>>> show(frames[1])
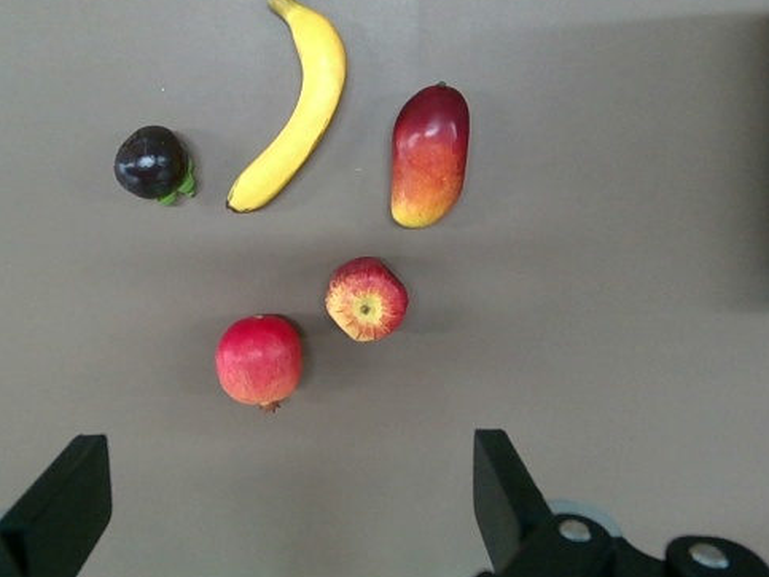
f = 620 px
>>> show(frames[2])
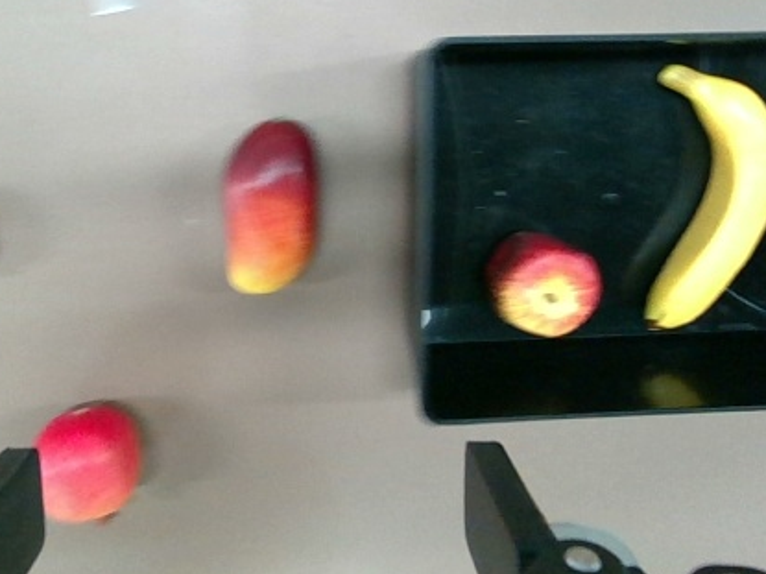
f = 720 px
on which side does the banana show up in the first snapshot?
left
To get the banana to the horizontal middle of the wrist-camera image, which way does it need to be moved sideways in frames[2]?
left
